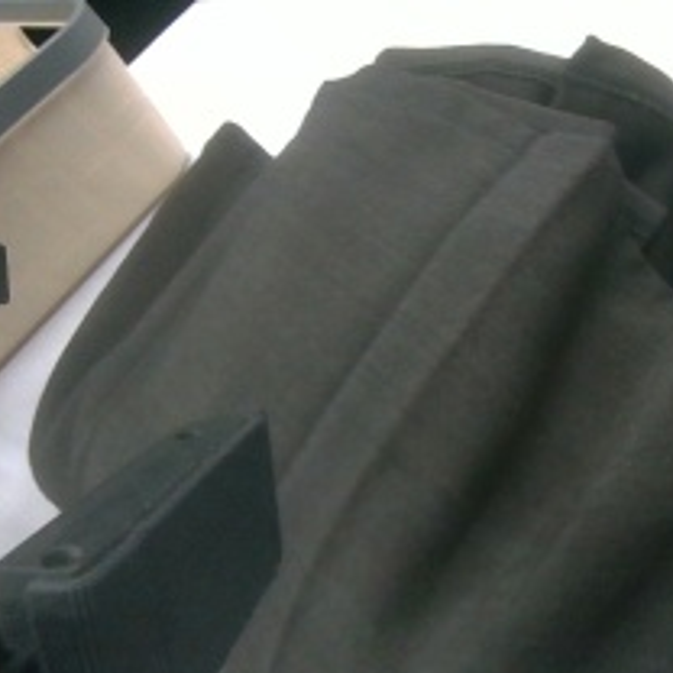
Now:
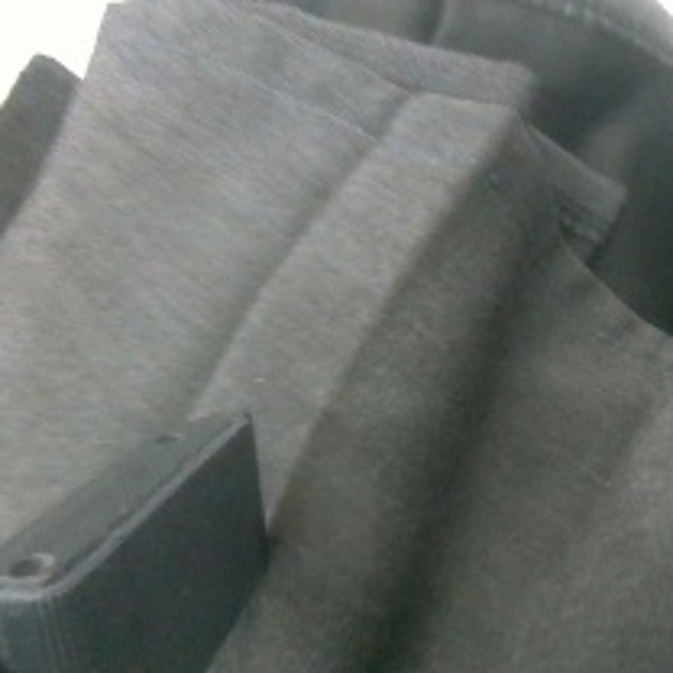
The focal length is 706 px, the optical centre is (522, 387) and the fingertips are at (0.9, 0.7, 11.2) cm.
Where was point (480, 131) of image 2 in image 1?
[587, 151]
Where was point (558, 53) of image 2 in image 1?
[626, 125]
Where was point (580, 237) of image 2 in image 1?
[637, 235]
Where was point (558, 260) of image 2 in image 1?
[624, 244]
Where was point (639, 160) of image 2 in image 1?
out of view
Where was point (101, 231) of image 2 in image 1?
[340, 203]
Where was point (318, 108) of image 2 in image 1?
[485, 138]
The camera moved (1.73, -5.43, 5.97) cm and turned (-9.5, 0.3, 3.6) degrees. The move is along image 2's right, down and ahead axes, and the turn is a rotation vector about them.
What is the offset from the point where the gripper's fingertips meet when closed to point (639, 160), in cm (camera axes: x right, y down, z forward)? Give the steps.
In image 1: out of view, so can't triangulate
Depth by eye ≈ 14.4 cm
Right of the camera = (x − centre x) × depth ÷ focal length = (639 − 522) × 14.4 ÷ 706 = 2.4 cm
Down from the camera = (y − centre y) × depth ÷ focal length = (160 − 387) × 14.4 ÷ 706 = -4.6 cm
Offset = (right, down, depth) − fingertips = (2.4, -4.6, 14.4) − (0.9, 0.7, 11.2) = (1.5, -5.3, 3.2) cm
Between the fingers? no
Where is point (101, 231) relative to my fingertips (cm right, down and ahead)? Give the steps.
In image 1: (340, 203)
Lens distortion: small
Without the rotation = (340, 203) rotated by (9.5, -0.3, -3.6) degrees = (310, 84)
Shift in x = 310 − 101 = 209 px
Pixels from centre = 310 − 522 = -212 px
Depth = (focal length × move right − pixels from centre × move ahead) ÷ shift = (706 × 1.73 − (-212) × 5.97) ÷ 209 = (1221.38 − (-1265.64)) ÷ 209 = 2487.02 ÷ 209 = 11.9 cm
Right of the camera = (x − centre x) × depth ÷ focal length = (101 − 522) × 11.9 ÷ 706 = -7.1 cm
Down from the camera = (y − centre y) × depth ÷ focal length = (231 − 387) × 11.9 ÷ 706 = -2.6 cm
Offset = (right, down, depth) − fingertips = (-7.1, -2.6, 11.9) − (0.9, 0.7, 11.2) = (-8.0, -3.3, 0.7) cm
Between the fingers? no
